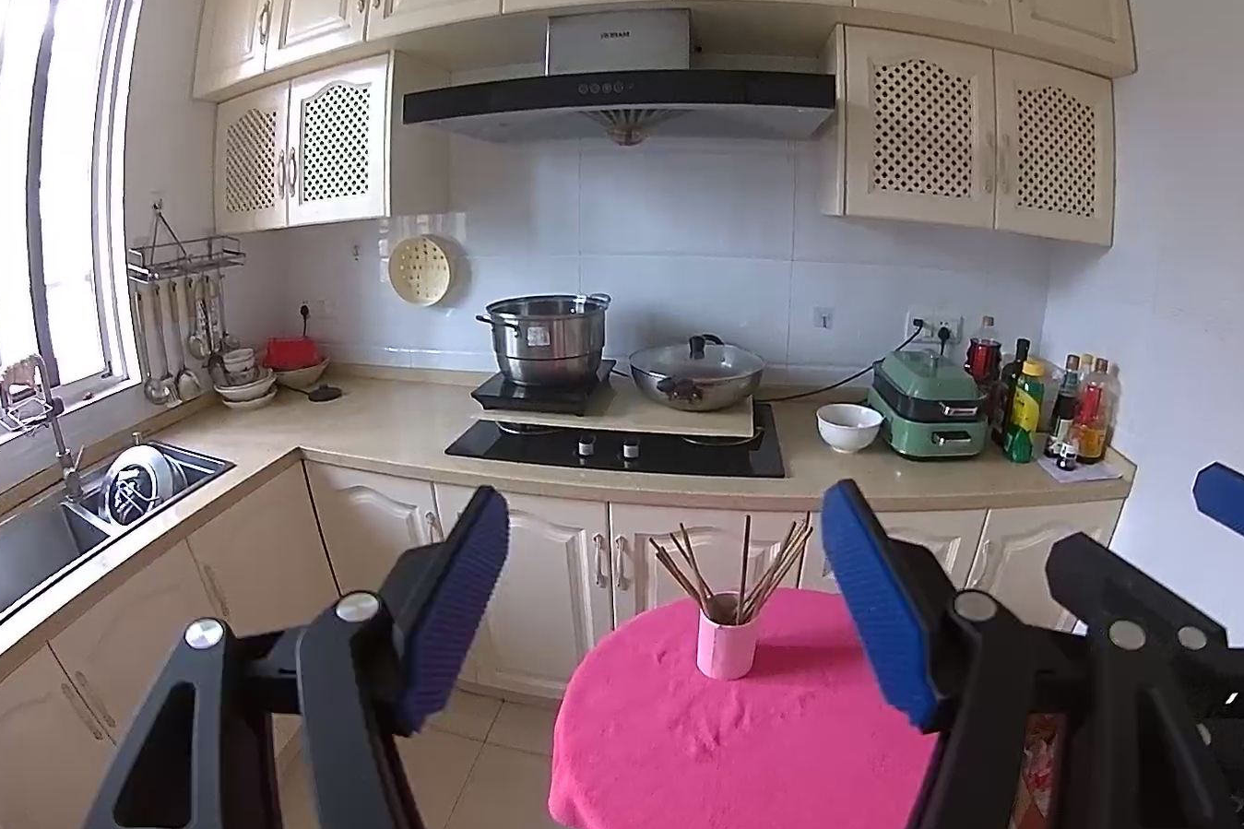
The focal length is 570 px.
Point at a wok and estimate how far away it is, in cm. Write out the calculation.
Position in the image: (694, 371)
Edges: (630, 373), (762, 373)
Span in the image = 762 - 630 = 132 px
Actual span ≈ 30.4 cm
Depth = focal length * actual span / span in the image = 570 * 30.4 / 132 = 131.3 cm
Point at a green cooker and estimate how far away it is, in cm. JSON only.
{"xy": [930, 403], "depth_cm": 114.8}
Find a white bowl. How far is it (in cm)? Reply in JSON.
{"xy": [849, 426], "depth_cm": 131.6}
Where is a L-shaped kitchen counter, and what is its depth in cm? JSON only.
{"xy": [380, 419], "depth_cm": 141.0}
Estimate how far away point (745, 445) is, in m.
1.310
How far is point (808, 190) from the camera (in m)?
1.495
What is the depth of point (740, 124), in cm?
131.6
